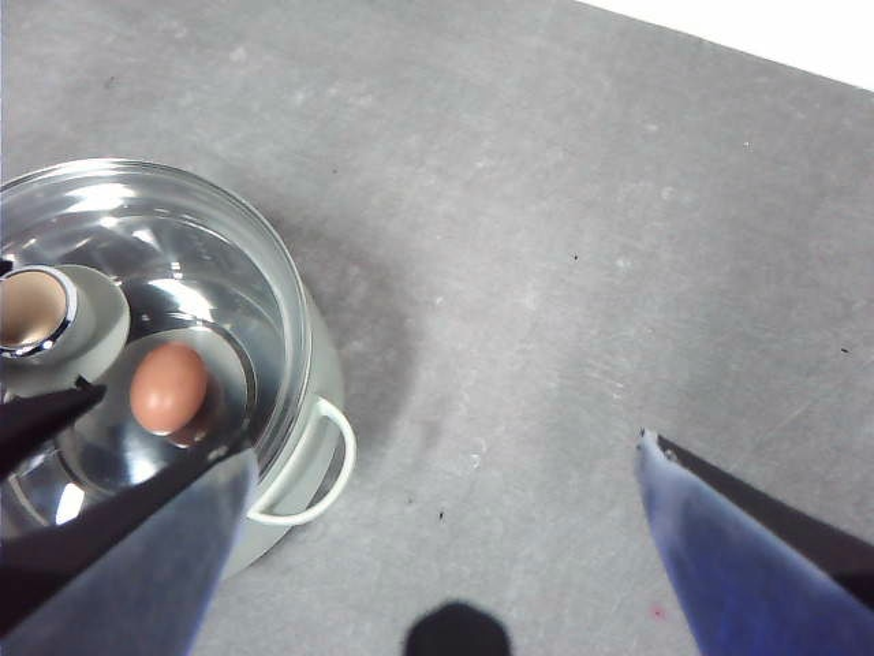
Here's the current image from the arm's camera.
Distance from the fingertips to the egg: 12 inches.
